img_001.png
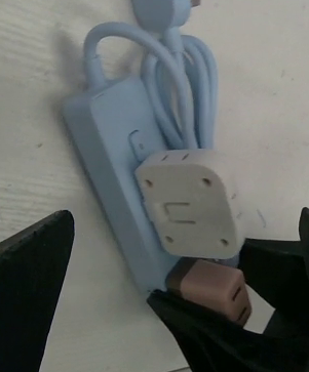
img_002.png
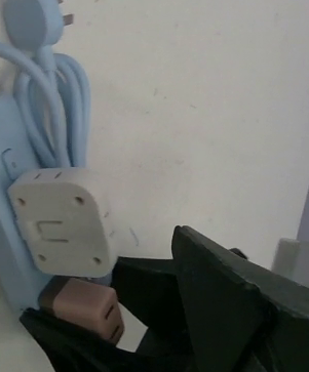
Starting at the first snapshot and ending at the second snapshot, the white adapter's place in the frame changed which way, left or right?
left

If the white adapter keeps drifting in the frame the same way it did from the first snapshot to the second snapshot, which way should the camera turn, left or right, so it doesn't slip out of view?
left

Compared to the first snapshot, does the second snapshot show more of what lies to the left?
no

